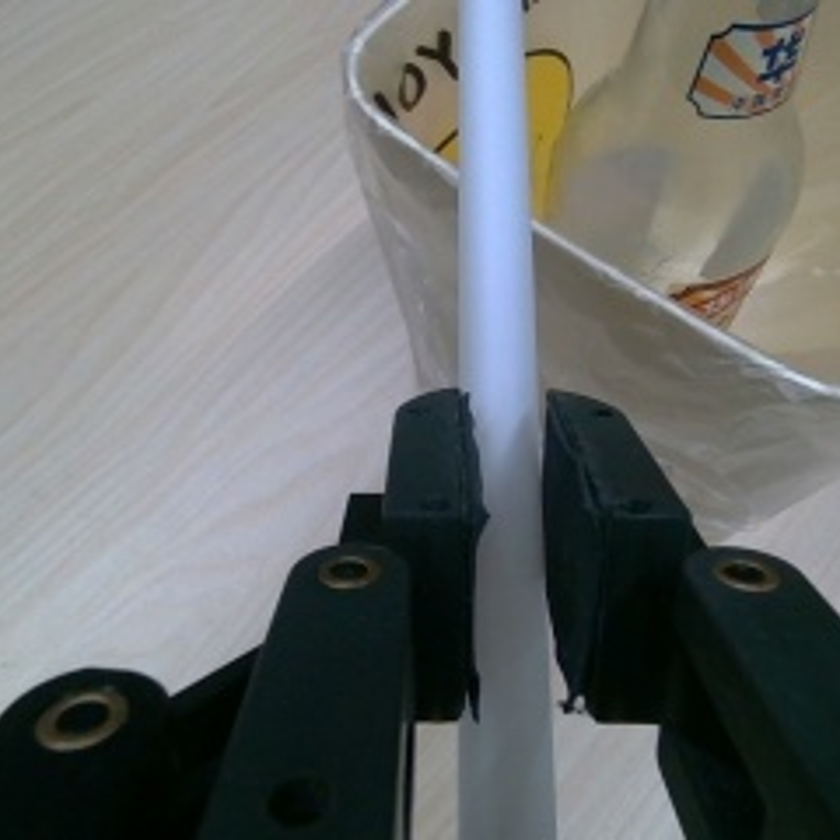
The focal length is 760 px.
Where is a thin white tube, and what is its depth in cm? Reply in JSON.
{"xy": [505, 789], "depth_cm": 9.2}
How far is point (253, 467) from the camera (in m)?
0.29
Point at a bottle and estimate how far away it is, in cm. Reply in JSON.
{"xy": [673, 169], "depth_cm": 16.7}
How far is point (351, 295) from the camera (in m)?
0.33
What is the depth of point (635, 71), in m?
0.16
